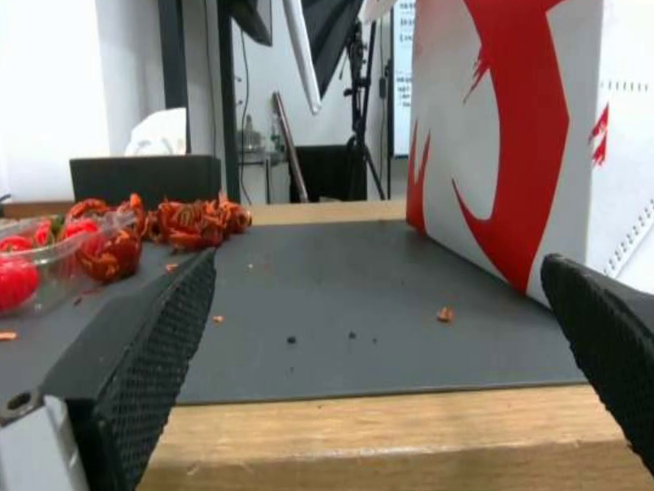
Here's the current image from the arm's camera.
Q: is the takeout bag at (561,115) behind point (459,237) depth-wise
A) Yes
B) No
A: B) No
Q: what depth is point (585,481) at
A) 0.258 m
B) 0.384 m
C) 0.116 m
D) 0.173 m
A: C) 0.116 m
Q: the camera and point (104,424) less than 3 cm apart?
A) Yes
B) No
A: B) No
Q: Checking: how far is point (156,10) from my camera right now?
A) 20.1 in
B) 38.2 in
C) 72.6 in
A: B) 38.2 in
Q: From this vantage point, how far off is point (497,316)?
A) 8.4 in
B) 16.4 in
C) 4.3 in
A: A) 8.4 in
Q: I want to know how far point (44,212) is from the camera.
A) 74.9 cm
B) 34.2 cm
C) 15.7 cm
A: A) 74.9 cm
